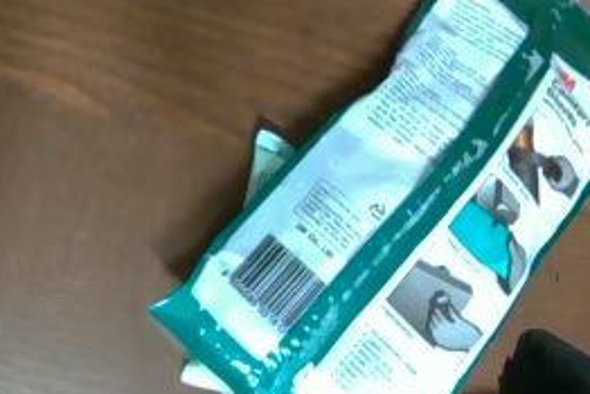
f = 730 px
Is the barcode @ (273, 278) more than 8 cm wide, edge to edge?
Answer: no
